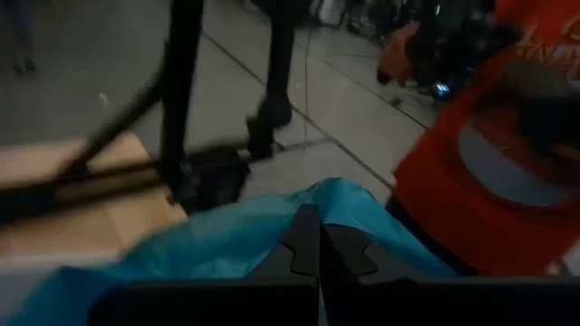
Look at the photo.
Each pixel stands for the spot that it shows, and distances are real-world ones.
Between the spot at (x=208, y=63) and the spot at (x=99, y=168), how far is it?
2.83 m.

Work out how far the spot at (x=268, y=176) is from the camera's viewpoint.
1.93 m.

How much extra distance from the camera does the spot at (x=130, y=20) have compared with the spot at (x=246, y=166)?
2.54 m.

